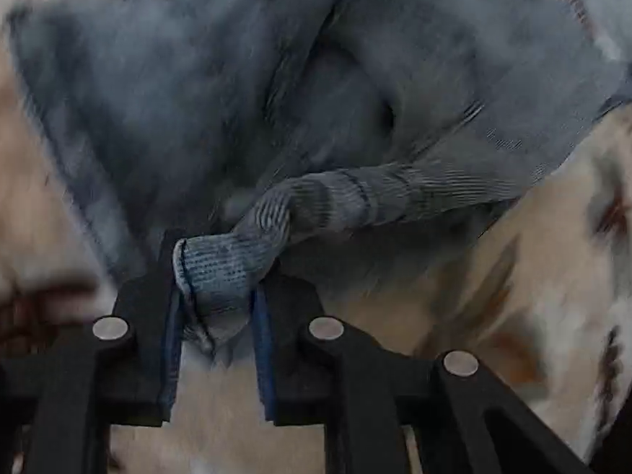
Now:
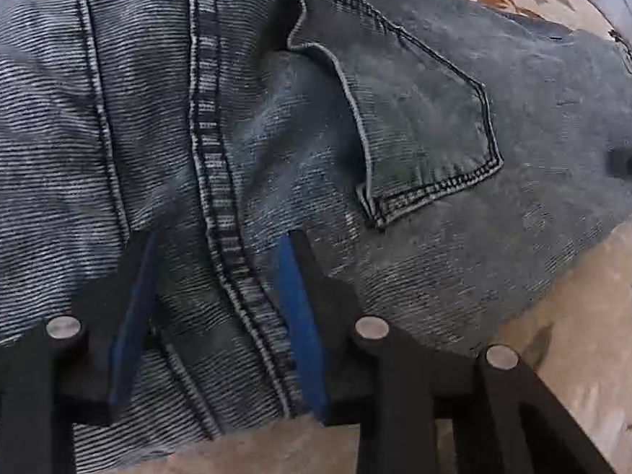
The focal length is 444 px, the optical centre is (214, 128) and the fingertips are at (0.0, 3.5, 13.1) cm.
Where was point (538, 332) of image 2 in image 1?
[509, 241]
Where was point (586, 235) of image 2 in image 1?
[543, 165]
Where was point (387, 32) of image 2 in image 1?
[395, 7]
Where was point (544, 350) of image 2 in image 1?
[515, 254]
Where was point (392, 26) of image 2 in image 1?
[397, 1]
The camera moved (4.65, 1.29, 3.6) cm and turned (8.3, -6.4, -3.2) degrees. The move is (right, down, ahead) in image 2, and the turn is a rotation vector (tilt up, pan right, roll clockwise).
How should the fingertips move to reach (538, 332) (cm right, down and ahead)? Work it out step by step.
Match in image 1: (509, 241)
Lens distortion: too large to triangulate
Estimated depth ≈ 14.6 cm
Right of the camera ≈ 14.8 cm
Down from the camera ≈ 9.3 cm
Offset = (right, down, depth) - fingertips = (14.8, 9.3, 14.6) - (0.0, 3.5, 13.1) = (14.8, 5.8, 1.5) cm
If I closed now, would that point be between the fingertips? no
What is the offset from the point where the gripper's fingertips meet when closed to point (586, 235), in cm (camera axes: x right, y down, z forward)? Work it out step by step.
Match in image 1: (543, 165)
Lens distortion: too large to triangulate
Estimated depth ≈ 16.5 cm
Right of the camera ≈ 19.4 cm
Down from the camera ≈ 5.6 cm
Offset = (right, down, depth) - fingertips = (19.4, 5.6, 16.5) - (0.0, 3.5, 13.1) = (19.4, 2.1, 3.4) cm
If I closed now, would that point be between the fingertips? no
